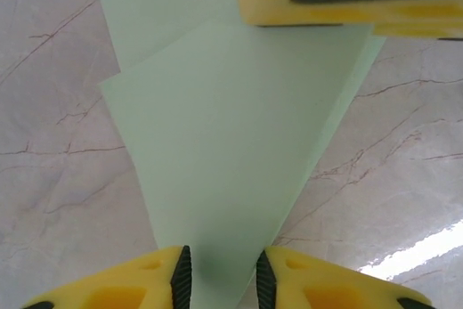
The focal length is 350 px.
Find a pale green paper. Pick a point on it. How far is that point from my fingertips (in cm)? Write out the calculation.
Where the fingertips would meet: at (223, 264), depth ≈ 9.3 cm
Pale green paper: at (228, 117), depth ≈ 11.4 cm
Forward = object depth − fingertip depth = 11.4 − 9.3 = 2.1 cm
Right of the fingertips ≈ 0.2 cm
Down from the fingertips ≈ -4.0 cm
Total distance = √(forward² + right² + down²) = √(2.1² + 0.2² + (-4.0)²) = 4.5 cm
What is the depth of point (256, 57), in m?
0.113
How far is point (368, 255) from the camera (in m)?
0.107
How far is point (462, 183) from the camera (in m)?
0.106
